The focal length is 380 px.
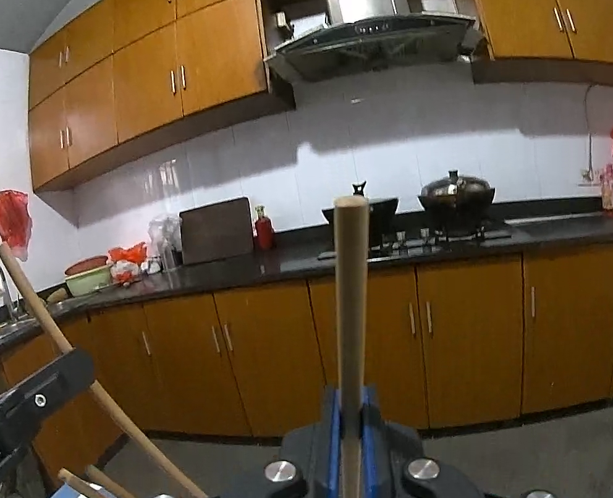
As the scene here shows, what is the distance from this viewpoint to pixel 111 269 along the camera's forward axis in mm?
2043

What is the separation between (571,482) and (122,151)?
2486mm

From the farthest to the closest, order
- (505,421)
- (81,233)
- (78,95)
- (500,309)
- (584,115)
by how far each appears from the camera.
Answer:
(81,233), (78,95), (584,115), (505,421), (500,309)

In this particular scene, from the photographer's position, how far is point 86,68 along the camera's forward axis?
1.707 m

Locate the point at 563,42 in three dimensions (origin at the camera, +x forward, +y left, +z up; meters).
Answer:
(1.151, -1.019, 0.928)

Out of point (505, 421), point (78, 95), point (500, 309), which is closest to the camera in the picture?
point (500, 309)

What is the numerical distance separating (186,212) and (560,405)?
80.44 inches

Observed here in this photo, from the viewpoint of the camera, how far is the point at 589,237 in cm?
107.7

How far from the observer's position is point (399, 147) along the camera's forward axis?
174.7cm

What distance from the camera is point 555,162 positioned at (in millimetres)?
1555

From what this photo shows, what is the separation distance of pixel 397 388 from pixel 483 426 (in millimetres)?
430

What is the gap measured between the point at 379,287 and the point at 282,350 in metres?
0.445

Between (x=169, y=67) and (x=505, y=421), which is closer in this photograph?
(x=505, y=421)

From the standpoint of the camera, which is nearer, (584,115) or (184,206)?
(584,115)

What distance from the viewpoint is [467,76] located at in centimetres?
161.7

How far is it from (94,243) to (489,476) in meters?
2.560

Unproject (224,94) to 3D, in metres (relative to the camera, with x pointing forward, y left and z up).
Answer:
(1.535, 0.367, 0.675)

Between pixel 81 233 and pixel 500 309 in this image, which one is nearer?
pixel 500 309

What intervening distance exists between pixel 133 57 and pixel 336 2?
3.325 feet

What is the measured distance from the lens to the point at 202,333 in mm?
1482

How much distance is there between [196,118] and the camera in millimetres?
1657

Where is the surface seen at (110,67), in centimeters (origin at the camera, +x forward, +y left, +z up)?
(166.4, 105.2, 99.2)

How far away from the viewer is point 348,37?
1.324m
